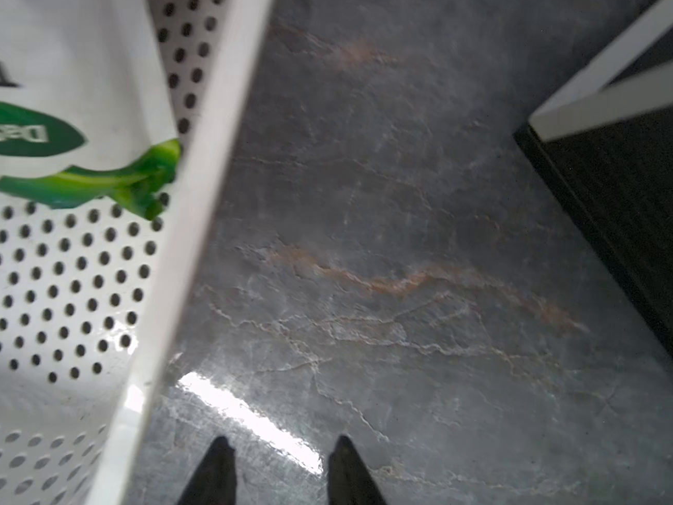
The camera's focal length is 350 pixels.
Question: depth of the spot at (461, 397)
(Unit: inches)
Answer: 8.0 in.

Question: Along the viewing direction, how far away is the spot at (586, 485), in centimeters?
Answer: 21.8 cm.

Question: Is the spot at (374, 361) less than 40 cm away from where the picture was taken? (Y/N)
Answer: Y.

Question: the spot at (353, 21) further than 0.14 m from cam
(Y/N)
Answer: Y.

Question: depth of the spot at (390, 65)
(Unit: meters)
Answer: 0.185 m.

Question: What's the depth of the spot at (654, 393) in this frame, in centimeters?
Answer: 22.0 cm.

